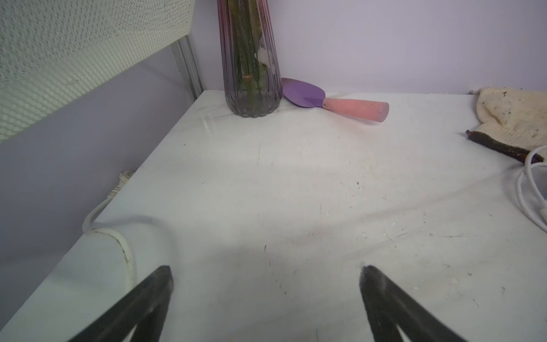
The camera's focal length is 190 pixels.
In this photo, does point x=66, y=296 lie less than 100 mm from the point the shot was taken from? Reply YES or NO.
Answer:
NO.
What's the depth to point x=228, y=268 (mm)? Just the number.
Answer:
175
What is the depth value of point x=212, y=213 (mm)? Just the number.
Answer:
216
How far is point x=179, y=152 from where the picture was taken (mm)? Just the number.
Answer:
295
